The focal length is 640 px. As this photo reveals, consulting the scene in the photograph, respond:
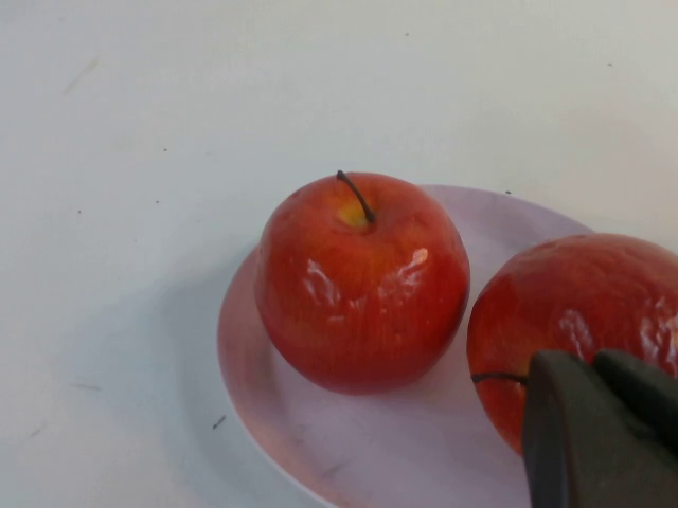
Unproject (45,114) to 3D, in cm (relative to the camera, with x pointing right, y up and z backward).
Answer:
(-17.9, 9.5, -40.0)

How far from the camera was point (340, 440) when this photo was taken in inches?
9.22

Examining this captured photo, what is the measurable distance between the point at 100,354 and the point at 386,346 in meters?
0.124

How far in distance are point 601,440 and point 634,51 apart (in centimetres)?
48.7

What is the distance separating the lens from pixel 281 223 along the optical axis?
22.3 centimetres

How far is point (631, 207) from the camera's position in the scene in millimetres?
343

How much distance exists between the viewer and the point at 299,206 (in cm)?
22.6

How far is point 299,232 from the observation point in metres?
0.216

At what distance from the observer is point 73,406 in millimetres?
245

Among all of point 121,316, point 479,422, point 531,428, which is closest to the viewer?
point 531,428

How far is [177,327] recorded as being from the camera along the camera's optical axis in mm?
275

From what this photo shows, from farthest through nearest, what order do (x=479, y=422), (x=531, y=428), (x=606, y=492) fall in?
(x=479, y=422)
(x=531, y=428)
(x=606, y=492)

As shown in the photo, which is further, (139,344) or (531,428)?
(139,344)

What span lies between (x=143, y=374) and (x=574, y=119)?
1.006 ft

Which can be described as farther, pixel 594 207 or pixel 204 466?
pixel 594 207

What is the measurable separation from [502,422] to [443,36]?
0.373m

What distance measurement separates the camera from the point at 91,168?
1.174 ft

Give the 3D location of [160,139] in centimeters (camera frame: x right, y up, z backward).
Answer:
(-10.3, 7.7, -38.2)

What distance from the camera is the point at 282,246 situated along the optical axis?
0.712ft

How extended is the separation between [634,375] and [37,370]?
228 mm

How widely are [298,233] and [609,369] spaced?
13.1 cm

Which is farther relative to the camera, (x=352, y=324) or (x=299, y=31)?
(x=299, y=31)

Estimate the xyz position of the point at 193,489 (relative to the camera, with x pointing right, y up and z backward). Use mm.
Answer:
(-49, -76, -222)
